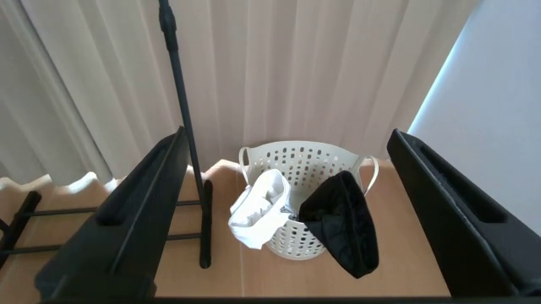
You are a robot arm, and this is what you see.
Query: How far is the spot at pixel (275, 162) from me, looking through this camera?
Result: 43.8 inches
Query: Give me the direct distance from the spot at pixel (117, 177) to the spot at pixel (366, 80).
Result: 46.5 inches
Query: For this image, determine the depth of the spot at pixel (112, 56).
Result: 35.4 inches
Query: farther from camera: the spot at pixel (117, 177) or the spot at pixel (306, 281)?
Result: the spot at pixel (117, 177)
Query: How far back from the lens is the spot at pixel (400, 204)?
Result: 50.9 inches
Query: How far does the camera sit from the spot at pixel (366, 80)?
Result: 43.6 inches
Query: What's the depth to the spot at pixel (224, 39)?
Result: 37.1 inches
